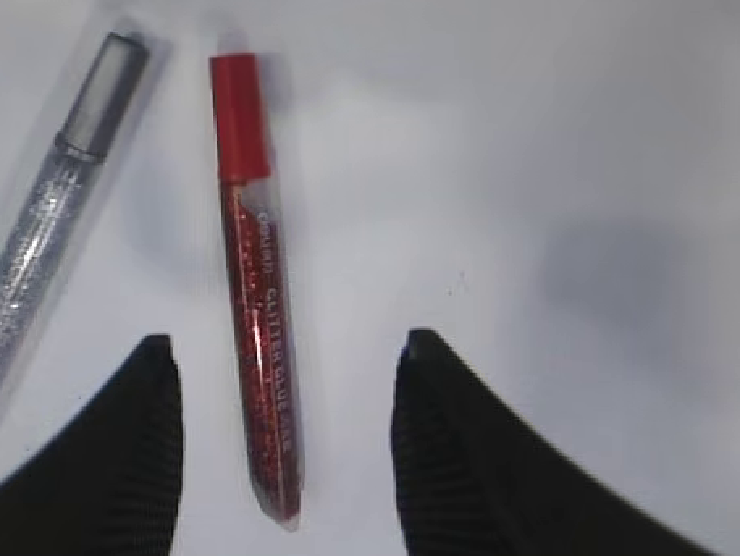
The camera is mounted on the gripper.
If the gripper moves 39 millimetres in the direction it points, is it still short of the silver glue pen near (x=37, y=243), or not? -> yes
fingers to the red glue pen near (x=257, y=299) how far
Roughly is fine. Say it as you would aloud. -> eighty-four millimetres
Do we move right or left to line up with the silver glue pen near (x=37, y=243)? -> left
